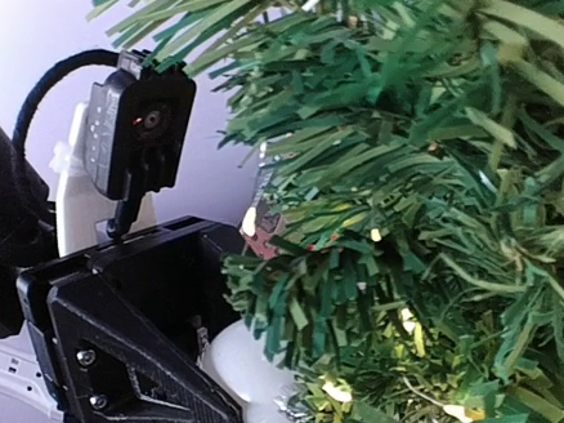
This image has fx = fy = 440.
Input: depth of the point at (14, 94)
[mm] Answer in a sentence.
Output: The z-distance from the camera to the point at (14, 94) is 522mm.
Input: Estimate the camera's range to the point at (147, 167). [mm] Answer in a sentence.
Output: In camera coordinates, the point at (147, 167) has a depth of 164mm.
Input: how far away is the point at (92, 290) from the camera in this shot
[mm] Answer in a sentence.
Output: In this image, the depth of the point at (92, 290) is roughly 147mm.
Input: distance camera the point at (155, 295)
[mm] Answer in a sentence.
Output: As far as I can tell, the point at (155, 295) is 181mm from the camera.
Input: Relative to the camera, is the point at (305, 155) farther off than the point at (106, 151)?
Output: No.
